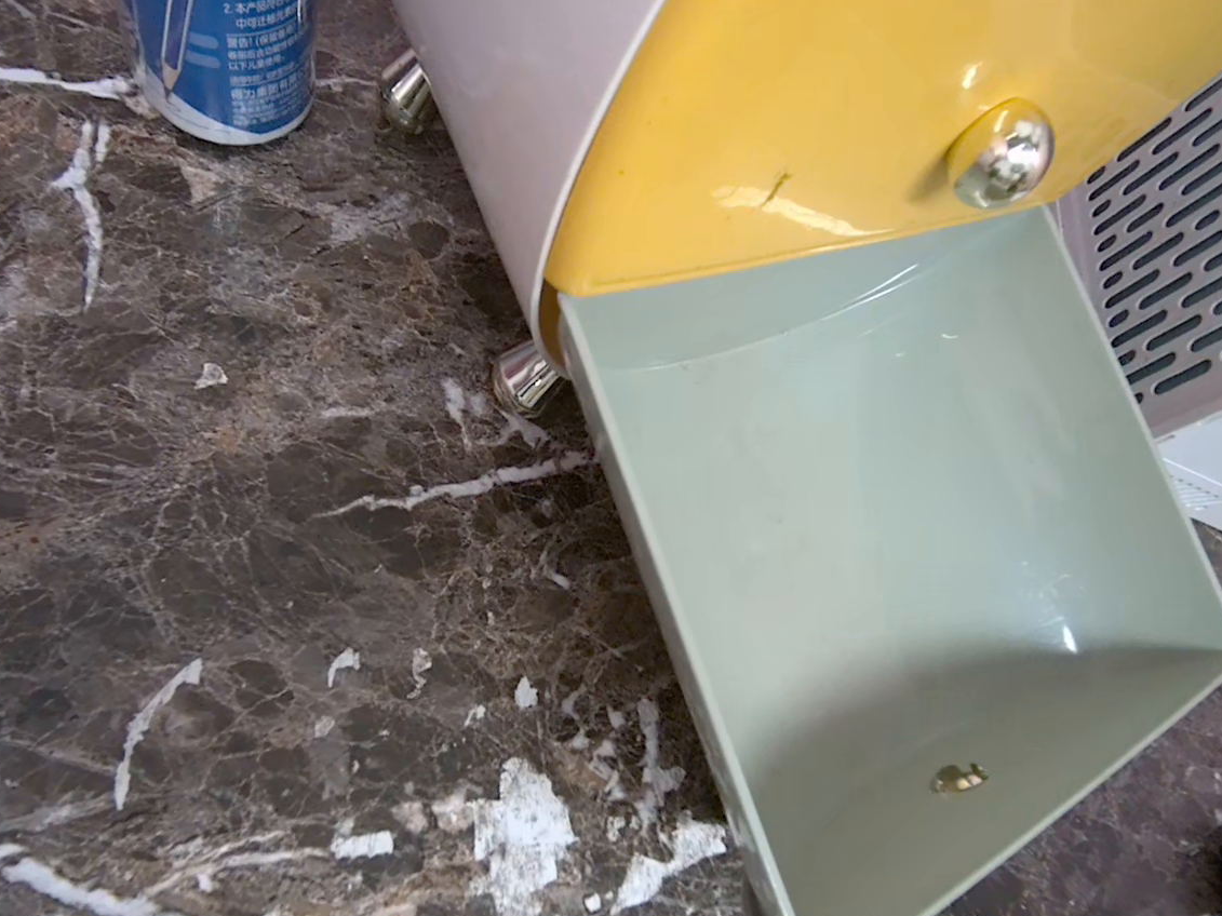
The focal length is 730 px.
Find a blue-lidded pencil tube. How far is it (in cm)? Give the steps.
Location: (216, 0)
Opposite edges: (124, 24), (314, 24)
Span in pixels = 314 - 124 = 190 px
Physical span: about 6.1 cm
Depth = focal length * physical span / span in pixels = 730 * 6.1 / 190 = 23.4 cm
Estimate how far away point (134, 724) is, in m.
0.209
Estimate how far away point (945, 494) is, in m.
0.284
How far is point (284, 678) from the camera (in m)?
0.226
